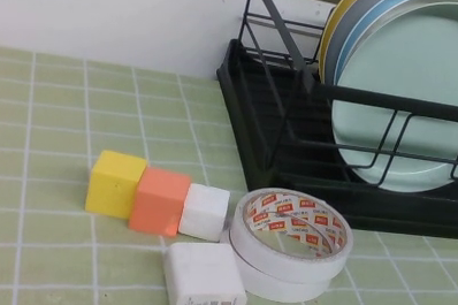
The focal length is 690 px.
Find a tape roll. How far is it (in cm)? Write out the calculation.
Location: (269, 216)
Edge pixels: (234, 214), (346, 257)
Span in pixels = sqrt((346 - 234)^2 + (257 - 214)^2) = 120 px
Physical span: about 9.0 cm
Distance from the camera = focal length * physical span / span in pixels = 690 * 9.0 / 120 = 51.8 cm
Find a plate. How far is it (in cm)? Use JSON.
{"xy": [447, 52], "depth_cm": 67.6}
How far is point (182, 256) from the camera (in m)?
0.480
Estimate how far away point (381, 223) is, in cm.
62.3
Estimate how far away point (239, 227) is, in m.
0.514
